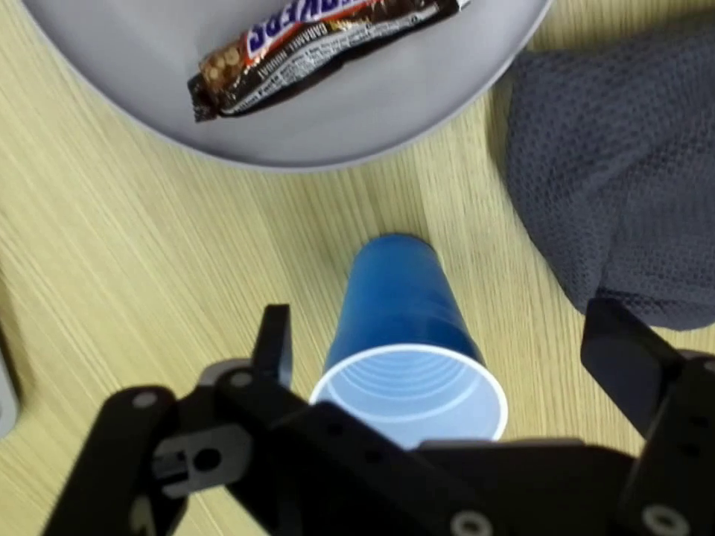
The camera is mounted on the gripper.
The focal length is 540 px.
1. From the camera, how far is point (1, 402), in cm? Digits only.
39.9
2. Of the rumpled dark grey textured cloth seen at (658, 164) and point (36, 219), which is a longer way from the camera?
point (36, 219)
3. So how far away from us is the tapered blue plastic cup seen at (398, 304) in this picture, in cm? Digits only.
26.5
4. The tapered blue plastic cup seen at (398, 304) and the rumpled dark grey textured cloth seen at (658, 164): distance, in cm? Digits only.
14.3
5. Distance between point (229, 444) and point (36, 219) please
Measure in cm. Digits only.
29.4
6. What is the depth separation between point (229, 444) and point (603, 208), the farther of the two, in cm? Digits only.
15.7
